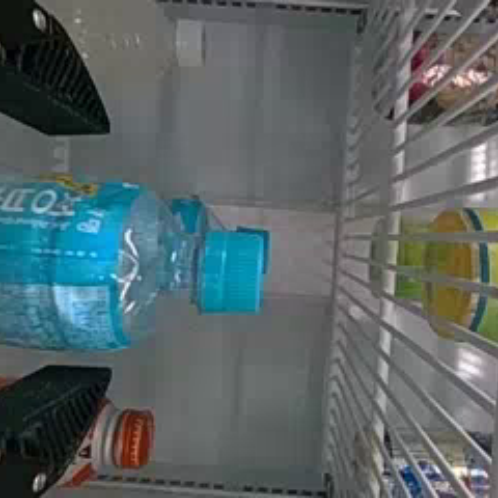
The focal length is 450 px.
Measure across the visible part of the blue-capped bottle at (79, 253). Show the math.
Real size: about 5.7 cm
Endpoints: (76, 350), (82, 184)
Size in the image = sqrt((82 - 76)^2 + (350 - 184)^2) = 166 px
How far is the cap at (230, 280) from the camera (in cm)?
16.5
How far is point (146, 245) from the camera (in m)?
0.156
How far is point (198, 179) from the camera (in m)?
0.454
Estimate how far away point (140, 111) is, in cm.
45.0
